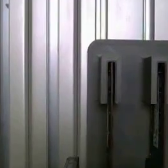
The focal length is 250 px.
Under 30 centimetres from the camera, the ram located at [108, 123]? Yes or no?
Yes

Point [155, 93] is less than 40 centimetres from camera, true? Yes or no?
Yes

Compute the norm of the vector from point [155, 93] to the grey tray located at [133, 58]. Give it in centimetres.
Just about 3.5 centimetres.

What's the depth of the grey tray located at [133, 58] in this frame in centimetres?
19.8 centimetres, roughly.

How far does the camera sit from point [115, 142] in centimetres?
I'd estimate 19.9 centimetres.

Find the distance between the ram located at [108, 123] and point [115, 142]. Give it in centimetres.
Roughly 1.9 centimetres in a straight line.

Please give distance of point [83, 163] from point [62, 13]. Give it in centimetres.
Roughly 12.3 centimetres in a straight line.

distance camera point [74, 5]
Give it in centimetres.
Looks like 20.6 centimetres.

